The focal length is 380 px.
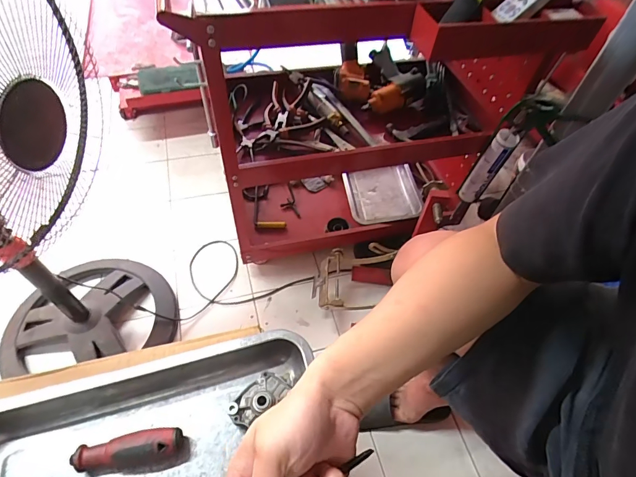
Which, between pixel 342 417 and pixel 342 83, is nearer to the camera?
pixel 342 417

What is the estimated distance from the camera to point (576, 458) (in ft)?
1.276

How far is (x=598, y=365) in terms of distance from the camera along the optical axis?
41.1 cm

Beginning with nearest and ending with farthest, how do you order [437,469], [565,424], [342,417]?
[342,417] → [565,424] → [437,469]

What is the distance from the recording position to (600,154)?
28.9 centimetres

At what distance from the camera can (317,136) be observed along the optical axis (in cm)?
90.9

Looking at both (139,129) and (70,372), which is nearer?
(70,372)

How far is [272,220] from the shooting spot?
3.701 feet

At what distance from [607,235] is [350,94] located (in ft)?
2.659

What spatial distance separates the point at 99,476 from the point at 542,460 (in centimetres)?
50.5

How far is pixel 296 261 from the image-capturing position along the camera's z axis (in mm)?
1105

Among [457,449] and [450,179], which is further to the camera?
[450,179]

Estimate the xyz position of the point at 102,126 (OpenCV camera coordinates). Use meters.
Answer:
(-0.786, -0.409, 1.394)

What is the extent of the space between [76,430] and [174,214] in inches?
35.34

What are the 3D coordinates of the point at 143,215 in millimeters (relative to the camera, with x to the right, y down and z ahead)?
(-598, -77, 1308)

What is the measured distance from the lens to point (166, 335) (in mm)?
967

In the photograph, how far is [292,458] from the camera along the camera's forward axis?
0.874ft

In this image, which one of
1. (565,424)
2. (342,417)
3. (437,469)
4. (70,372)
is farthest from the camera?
(437,469)

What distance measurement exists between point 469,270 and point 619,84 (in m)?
0.674

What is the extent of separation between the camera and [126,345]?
0.975 metres

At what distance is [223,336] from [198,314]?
535 mm

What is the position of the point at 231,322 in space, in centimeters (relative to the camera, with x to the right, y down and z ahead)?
(-22.8, 22.0, 100.6)

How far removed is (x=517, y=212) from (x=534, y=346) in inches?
6.57
